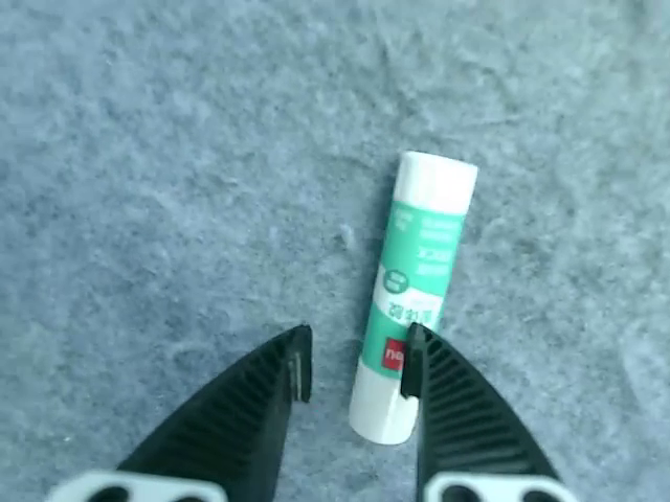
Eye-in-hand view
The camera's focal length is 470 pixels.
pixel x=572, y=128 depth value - 13 centimetres
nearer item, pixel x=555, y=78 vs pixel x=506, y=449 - Pixel x=506, y=449
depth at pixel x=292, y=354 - 11 centimetres
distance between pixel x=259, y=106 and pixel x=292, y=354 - 7 centimetres
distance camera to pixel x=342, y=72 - 12 centimetres
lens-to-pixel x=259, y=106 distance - 13 centimetres
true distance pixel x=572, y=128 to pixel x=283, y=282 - 9 centimetres
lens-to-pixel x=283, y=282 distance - 14 centimetres
